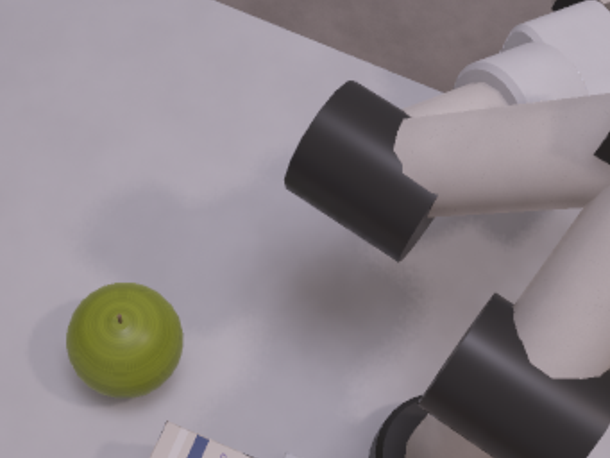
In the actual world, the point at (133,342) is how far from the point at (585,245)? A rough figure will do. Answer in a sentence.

The actual distance between the point at (133,342) and the point at (585,245) is close to 11 inches.

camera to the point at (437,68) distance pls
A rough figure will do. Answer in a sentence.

From the lens, the point at (437,68) is about 36 inches away.

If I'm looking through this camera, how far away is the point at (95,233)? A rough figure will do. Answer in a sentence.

The point at (95,233) is at a depth of 26 inches.

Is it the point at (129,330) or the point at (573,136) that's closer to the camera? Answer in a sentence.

For the point at (129,330) versus the point at (573,136), closer to the camera is the point at (573,136).

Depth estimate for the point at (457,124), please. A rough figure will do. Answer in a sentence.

From the viewpoint of this photo, the point at (457,124) is 17 inches away.

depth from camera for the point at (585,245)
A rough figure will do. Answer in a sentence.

The z-distance from the camera to the point at (585,245) is 16 inches.

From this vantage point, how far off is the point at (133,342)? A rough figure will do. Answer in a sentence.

The point at (133,342) appears at a camera distance of 22 inches.

